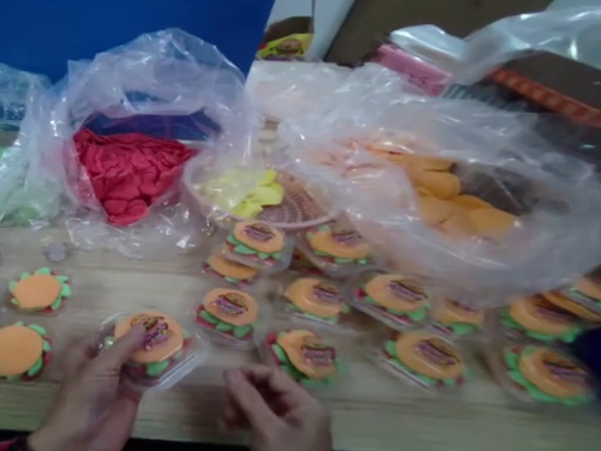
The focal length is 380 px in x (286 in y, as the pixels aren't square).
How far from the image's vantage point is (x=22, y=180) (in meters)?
0.383

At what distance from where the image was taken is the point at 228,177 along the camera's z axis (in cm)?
49.0

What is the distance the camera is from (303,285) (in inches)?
19.76

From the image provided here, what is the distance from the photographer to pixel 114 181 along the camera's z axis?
18.87 inches

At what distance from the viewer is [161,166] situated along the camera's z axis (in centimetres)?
56.2

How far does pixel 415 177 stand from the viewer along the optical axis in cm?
73.9

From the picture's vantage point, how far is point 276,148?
1.987 ft

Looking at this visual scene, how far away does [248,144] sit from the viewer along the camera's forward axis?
50.3 centimetres

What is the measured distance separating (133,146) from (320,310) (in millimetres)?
416

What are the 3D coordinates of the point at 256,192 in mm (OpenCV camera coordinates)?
(-61, -69, 636)

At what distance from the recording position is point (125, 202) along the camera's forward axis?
20.15 inches

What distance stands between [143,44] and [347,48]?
1.668 m

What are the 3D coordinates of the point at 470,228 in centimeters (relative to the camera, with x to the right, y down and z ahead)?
(20.6, 0.0, 68.5)

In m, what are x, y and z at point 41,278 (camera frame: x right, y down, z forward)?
(-0.276, 0.087, 0.367)
